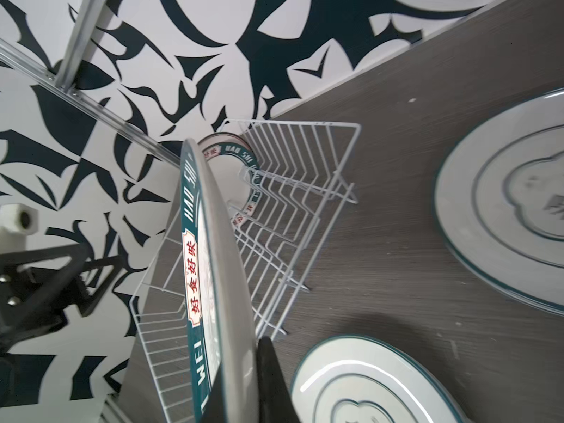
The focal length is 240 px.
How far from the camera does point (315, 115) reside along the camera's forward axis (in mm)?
533

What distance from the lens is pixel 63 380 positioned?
0.546 meters

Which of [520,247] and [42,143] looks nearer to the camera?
[520,247]

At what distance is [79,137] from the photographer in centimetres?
62.8

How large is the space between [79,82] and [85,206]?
13.33 inches

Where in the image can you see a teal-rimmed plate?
(214, 293)

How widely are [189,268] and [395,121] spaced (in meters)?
0.392

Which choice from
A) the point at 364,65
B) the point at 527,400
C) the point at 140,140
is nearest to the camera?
the point at 527,400

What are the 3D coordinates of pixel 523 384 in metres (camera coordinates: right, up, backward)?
(0.212, -0.144, -0.241)

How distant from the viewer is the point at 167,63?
56.0 cm

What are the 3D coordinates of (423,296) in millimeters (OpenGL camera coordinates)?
(164, -94, -305)

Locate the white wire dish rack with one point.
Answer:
(290,205)

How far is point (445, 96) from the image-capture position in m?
0.382

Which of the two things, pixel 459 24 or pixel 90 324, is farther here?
pixel 90 324

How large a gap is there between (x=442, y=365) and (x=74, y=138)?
916mm

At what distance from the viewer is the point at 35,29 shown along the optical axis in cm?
48.3

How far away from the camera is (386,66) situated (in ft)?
1.539

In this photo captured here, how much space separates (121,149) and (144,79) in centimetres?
23.8

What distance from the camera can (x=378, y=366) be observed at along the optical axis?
0.270m
